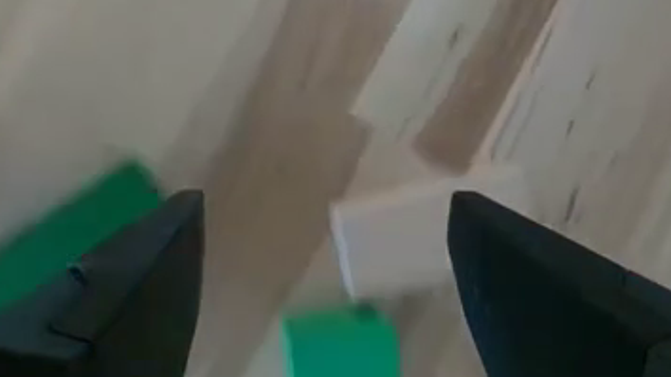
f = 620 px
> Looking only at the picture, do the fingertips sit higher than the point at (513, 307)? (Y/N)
Y.
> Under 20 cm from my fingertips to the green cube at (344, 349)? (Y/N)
Y.
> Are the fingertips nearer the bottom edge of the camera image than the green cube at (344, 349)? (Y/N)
N.
